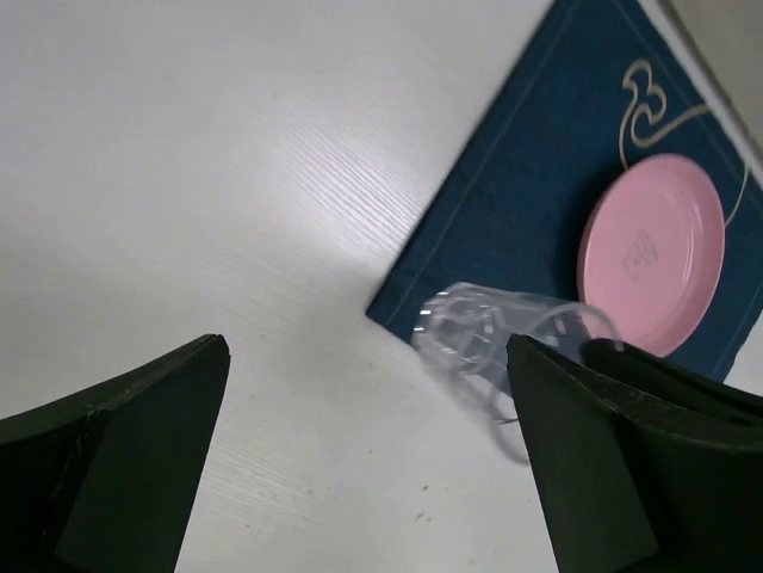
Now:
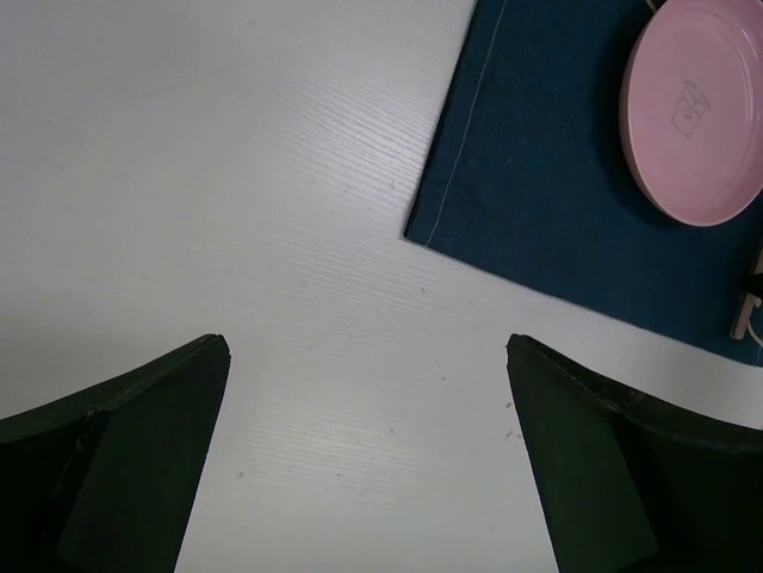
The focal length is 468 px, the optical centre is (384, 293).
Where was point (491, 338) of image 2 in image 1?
[425, 423]
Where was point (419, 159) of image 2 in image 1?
[396, 247]
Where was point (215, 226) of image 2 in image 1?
[191, 267]
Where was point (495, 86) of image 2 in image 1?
[478, 199]
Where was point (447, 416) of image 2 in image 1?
[366, 487]
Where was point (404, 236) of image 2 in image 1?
[365, 314]
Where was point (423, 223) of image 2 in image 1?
[386, 306]
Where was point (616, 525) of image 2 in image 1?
on the gripper
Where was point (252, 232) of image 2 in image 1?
[225, 279]
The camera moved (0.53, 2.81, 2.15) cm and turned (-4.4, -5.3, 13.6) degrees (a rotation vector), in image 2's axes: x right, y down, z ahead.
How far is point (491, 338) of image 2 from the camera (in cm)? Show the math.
Match in image 1: (425, 423)
Lens distortion: small
Without the rotation = (425, 423) rotated by (4.4, 5.3, -13.6) degrees = (493, 369)
Shift in y = 369 - 338 = 31 px
Pixels from centre = 369 - 293 = 76 px
Depth = (focal length * move down - pixels from centre * move ahead) / shift = (468 * 2.81 - 76 * 2.15) / 31 = (1315.08 - 163.4) / 31 = 1151.68 / 31 = 37.2 cm
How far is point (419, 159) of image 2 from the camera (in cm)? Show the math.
Match in image 1: (396, 247)
Lens distortion: small
Without the rotation = (396, 247) rotated by (4.4, 5.3, -13.6) degrees = (424, 204)
Shift in y = 204 - 159 = 45 px
Pixels from centre = 204 - 293 = -89 px
Depth = (focal length * move down - pixels from centre * move ahead) / shift = (468 * 2.81 - (-89) * 2.15) / 45 = (1315.08 - (-191.35)) / 45 = 1506.43 / 45 = 33.5 cm
